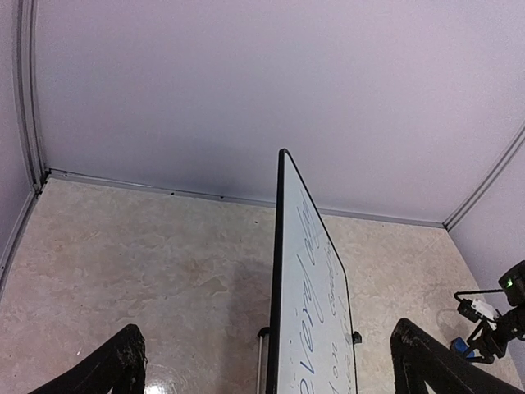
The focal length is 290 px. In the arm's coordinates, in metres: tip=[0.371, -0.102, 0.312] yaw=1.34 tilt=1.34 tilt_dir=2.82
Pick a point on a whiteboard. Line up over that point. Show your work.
Whiteboard: at (312, 356)
Spot straight below the gripper: below the image
Error right in the image: about 0.088 m
Error up in the image: about 0.039 m
Image right, in the arm's axes = (cos(yaw), sin(yaw)) = (cos(1.34), sin(1.34)) = (0.229, 0.973)
Image up, in the arm's axes = (-sin(yaw), cos(yaw)) = (-0.973, 0.229)
Move = error right * image right + error up * image up = 0.088 * (0.229, 0.973) + 0.039 * (-0.973, 0.229) = (-0.018, 0.095) m
Target = tip + move = (0.371, -0.102) + (-0.018, 0.095) = (0.353, -0.007) m
Length of the move = sqrt((-0.018)^2 + 0.095^2) = 0.097 m
Lined up to begin with (within 0.02 m)? 0.097 >= 0.02, so no
